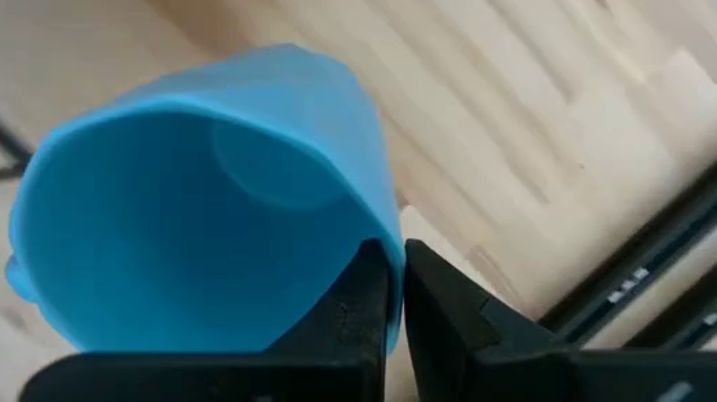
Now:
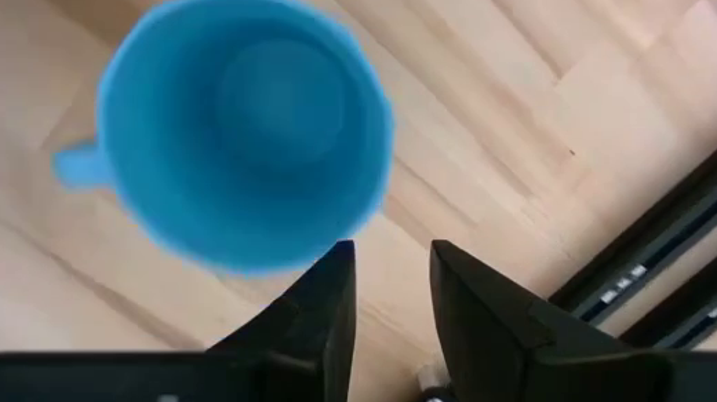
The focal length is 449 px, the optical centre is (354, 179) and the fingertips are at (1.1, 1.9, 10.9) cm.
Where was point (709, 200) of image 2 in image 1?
[699, 212]
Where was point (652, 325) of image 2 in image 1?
[659, 327]
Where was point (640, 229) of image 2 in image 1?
[643, 235]
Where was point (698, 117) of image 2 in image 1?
[686, 144]
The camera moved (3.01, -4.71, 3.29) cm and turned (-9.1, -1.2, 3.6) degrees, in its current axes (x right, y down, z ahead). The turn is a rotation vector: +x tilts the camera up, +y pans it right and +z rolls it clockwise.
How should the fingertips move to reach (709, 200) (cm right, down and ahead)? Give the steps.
Match in image 1: (699, 212)
Lens distortion: small
Corrected for the turn = (699, 212) rotated by (9.1, 1.2, -3.6) degrees = (715, 118)
Disparity in y = 118 - 200 = -82 px
Pixels from centre = 118 - 179 = -61 px
Depth = (focal length * move down - pixels from centre * move ahead) / disparity = (449 * (-4.71) - (-61) * 3.29) / (-82) = (-2114.79 - (-200.69)) / (-82) = -1914.1 / (-82) = 23.3 cm
Right of the camera ≈ 18.7 cm
Down from the camera ≈ 1.1 cm
Offset = (right, down, depth) - fingertips = (18.7, 1.1, 23.3) - (1.1, 1.9, 10.9) = (17.6, -0.8, 12.4) cm
If I closed now, would that point be between the fingertips? no
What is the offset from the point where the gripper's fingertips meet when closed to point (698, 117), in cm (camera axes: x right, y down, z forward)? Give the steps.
Match in image 1: (686, 144)
Lens distortion: small
Corrected for the turn = (686, 144) rotated by (9.1, 1.2, -3.6) degrees = (706, 47)
Disparity in y = 47 - 117 = -70 px
Pixels from centre = 47 - 179 = -132 px
Depth = (focal length * move down - pixels from centre * move ahead) / disparity = (449 * (-4.71) - (-132) * 3.29) / (-70) = (-2114.79 - (-434.28)) / (-70) = -1680.51 / (-70) = 24.0 cm
Right of the camera ≈ 18.6 cm
Down from the camera ≈ -3.4 cm
Offset = (right, down, depth) - fingertips = (18.6, -3.4, 24.0) - (1.1, 1.9, 10.9) = (17.5, -5.3, 13.1) cm
If I closed now, would that point be between the fingertips? no
